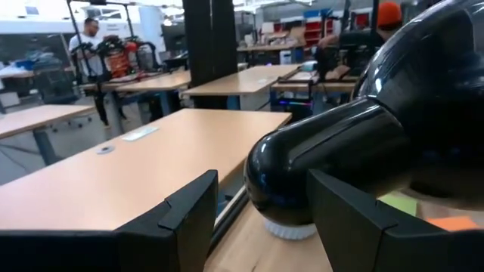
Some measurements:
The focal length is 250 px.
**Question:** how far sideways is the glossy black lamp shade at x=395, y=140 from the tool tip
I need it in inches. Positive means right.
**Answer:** 2.4

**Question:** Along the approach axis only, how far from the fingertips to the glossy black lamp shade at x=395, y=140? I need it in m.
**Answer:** 0.010

